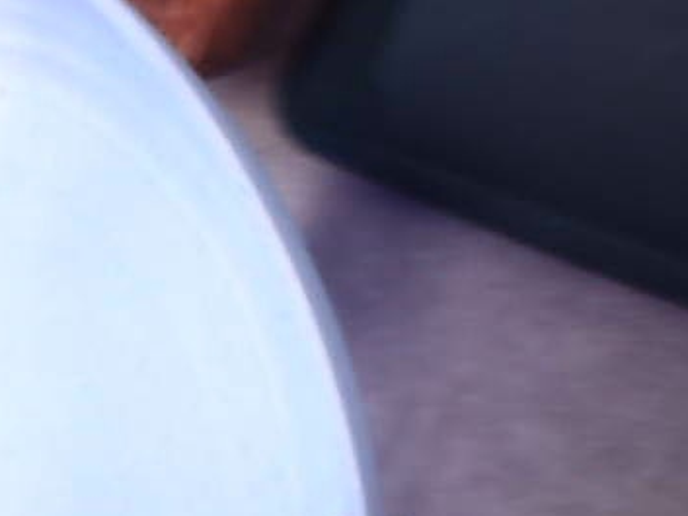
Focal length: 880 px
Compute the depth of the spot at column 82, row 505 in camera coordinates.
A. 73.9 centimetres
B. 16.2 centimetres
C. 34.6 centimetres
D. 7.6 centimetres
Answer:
B
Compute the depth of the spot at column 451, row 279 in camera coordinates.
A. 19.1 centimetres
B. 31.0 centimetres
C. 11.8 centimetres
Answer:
B
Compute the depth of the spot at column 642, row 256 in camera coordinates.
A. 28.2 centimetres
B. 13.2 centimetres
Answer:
A
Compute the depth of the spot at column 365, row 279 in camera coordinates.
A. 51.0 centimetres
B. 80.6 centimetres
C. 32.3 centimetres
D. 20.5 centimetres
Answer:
C
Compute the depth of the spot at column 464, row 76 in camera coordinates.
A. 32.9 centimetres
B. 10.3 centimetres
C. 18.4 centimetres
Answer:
A
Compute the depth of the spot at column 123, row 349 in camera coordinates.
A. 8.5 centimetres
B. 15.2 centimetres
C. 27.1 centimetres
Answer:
B
